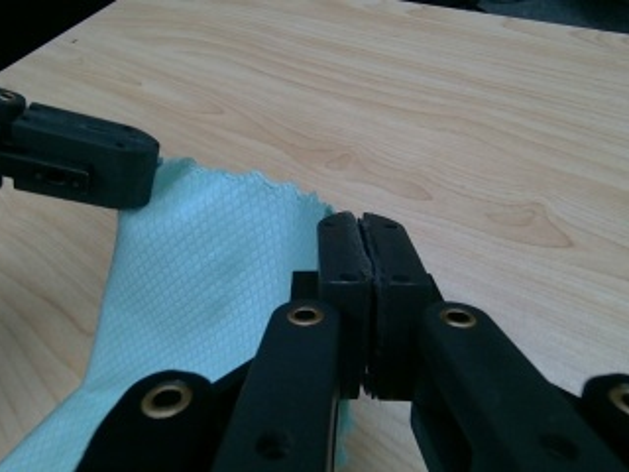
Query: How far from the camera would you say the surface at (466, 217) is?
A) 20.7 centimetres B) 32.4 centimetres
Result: A)
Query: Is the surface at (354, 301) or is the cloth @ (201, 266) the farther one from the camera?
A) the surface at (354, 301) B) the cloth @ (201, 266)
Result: B)
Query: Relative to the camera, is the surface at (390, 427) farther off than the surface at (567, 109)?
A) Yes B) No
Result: B)
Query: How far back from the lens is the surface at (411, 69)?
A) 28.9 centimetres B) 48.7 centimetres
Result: A)
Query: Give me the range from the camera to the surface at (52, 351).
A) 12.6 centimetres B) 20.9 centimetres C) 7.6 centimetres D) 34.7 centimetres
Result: B)
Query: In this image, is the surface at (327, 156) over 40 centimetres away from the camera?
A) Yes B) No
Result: B)
